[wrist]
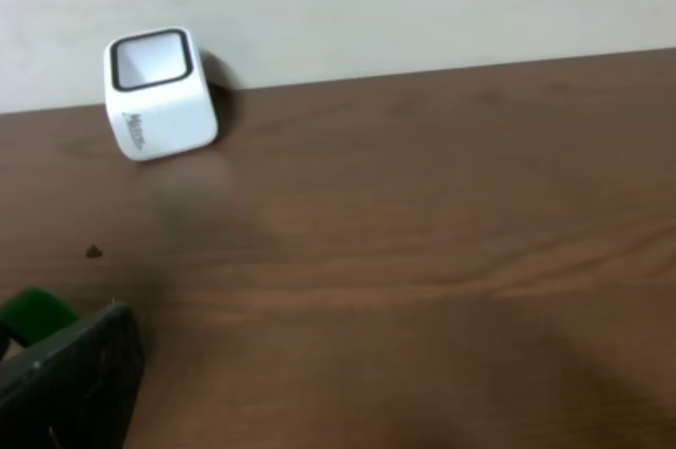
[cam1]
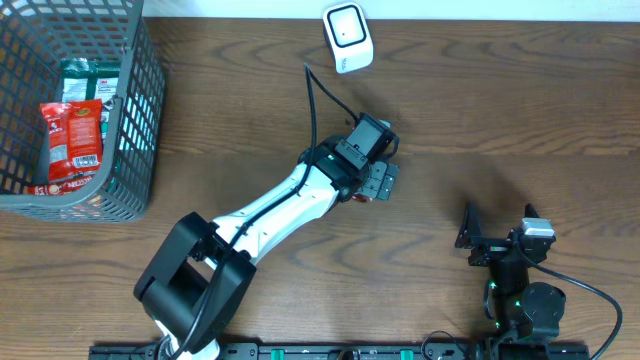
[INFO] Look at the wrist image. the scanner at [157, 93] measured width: 8.5 centimeters
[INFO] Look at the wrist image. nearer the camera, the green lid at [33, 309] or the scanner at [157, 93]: the green lid
